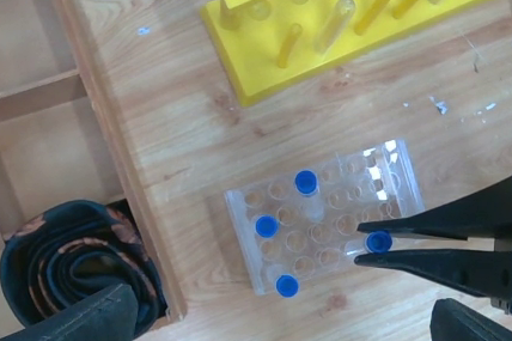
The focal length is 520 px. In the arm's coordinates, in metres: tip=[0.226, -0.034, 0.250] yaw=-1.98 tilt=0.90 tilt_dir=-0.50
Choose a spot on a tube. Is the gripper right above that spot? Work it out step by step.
Tube: at (379, 241)
Going straight down, the gripper lands at: (248, 267)
Gap right in the picture ≈ 0.071 m
Gap up in the picture ≈ 0.020 m
Picture right, in the arm's axes = (cos(yaw), sin(yaw)) = (cos(-1.98), sin(-1.98)) = (-0.398, -0.917)
Picture up, in the arm's axes = (-sin(yaw), cos(yaw)) = (0.917, -0.398)
Move = gap right × picture right + gap up × picture up = 0.071 × (-0.398, -0.917) + 0.020 × (0.917, -0.398) = (-0.010, -0.073) m
New position = tip + move = (0.226, -0.034) + (-0.010, -0.073) = (0.216, -0.107) m
Distance to move = √((-0.010)² + (-0.073)²) = 0.074 m
Lined up (within 0.02 m)? 0.074 ≥ 0.02, so no
